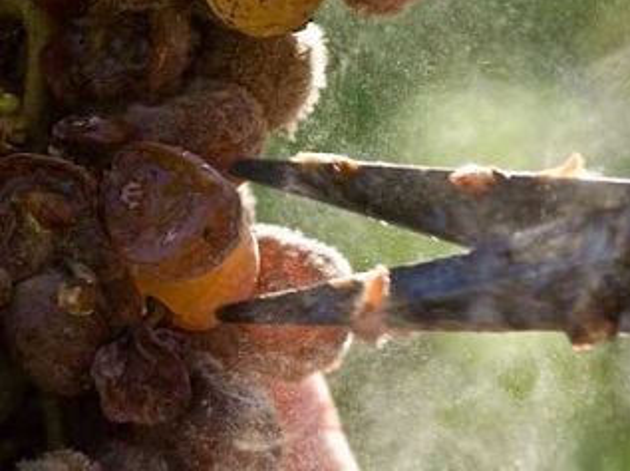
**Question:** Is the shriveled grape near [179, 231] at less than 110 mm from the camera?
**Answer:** no

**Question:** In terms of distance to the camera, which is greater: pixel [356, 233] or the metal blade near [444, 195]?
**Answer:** pixel [356, 233]

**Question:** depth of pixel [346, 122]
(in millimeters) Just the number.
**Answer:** 368

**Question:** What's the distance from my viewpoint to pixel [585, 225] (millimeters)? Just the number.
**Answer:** 269

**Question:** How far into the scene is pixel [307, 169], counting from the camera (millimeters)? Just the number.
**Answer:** 280

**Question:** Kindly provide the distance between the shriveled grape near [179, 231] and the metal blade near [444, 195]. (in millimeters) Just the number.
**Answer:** 29

